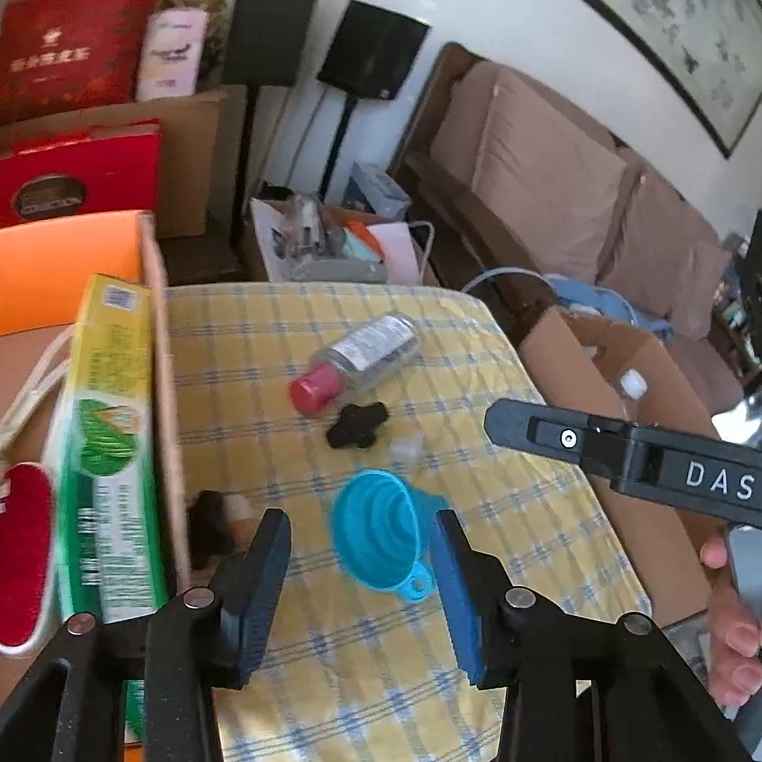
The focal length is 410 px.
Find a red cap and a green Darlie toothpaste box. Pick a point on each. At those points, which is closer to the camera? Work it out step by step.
Red cap: at (321, 384), depth: about 26.6 cm
Green Darlie toothpaste box: at (112, 577), depth: about 12.6 cm
Compare the depths: 12.6 < 26.6
Answer: green Darlie toothpaste box
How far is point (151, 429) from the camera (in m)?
0.178
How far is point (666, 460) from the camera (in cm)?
8.1
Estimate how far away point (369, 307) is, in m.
0.374
